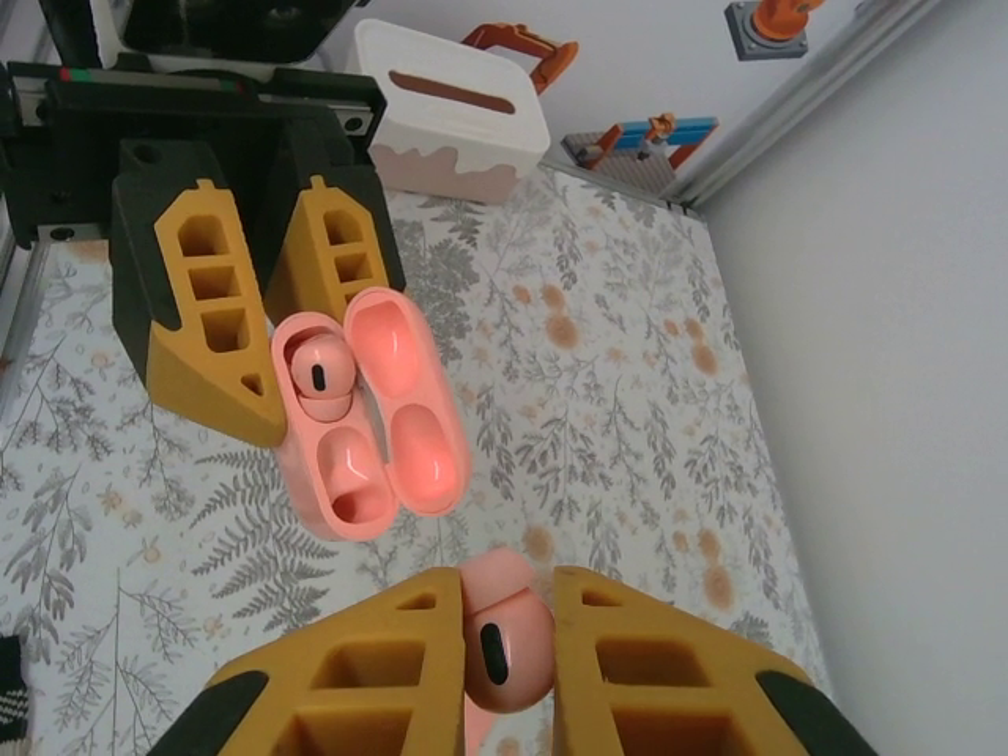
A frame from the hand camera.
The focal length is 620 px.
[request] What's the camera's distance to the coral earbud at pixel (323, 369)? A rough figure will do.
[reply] About 15 cm from the camera.
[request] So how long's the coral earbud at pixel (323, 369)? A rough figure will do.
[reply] 2 cm end to end.
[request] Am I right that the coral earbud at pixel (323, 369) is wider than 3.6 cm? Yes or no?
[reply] no
